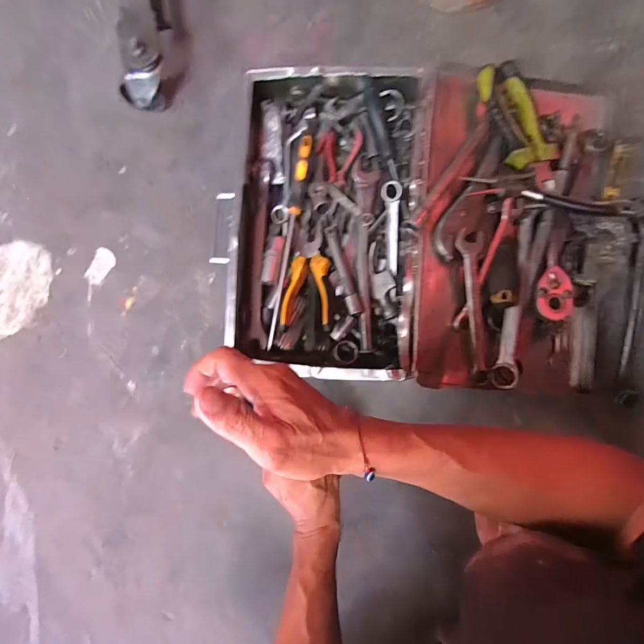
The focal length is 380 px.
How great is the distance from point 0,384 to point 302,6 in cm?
82.2

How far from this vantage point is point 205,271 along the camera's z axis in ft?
2.014

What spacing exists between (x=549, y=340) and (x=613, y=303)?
111 mm

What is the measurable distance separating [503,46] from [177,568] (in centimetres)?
97.5

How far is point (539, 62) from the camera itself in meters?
0.588

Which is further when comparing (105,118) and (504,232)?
(105,118)

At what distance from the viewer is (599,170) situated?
499 mm

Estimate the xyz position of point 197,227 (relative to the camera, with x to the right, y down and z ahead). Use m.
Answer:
(-0.202, -0.154, 0.610)

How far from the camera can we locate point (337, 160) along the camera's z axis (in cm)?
55.1

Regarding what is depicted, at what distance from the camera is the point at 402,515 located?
54.2cm

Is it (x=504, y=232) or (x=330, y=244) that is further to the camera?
(x=330, y=244)

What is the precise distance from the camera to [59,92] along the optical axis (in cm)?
66.5

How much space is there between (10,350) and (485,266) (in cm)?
78.0

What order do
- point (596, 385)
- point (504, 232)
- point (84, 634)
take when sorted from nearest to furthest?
point (504, 232) → point (596, 385) → point (84, 634)

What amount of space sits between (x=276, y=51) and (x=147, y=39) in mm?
195

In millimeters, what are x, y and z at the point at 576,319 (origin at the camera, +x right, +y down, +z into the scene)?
(345, -4, 511)

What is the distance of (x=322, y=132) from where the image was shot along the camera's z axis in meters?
0.534

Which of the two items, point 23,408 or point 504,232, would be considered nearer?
point 504,232

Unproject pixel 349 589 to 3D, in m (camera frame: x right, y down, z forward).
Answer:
(0.041, 0.387, 0.541)

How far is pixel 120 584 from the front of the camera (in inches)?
23.79

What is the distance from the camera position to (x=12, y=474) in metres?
0.646

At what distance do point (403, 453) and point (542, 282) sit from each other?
1.062 ft

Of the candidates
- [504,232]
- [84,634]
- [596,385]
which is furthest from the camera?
[84,634]
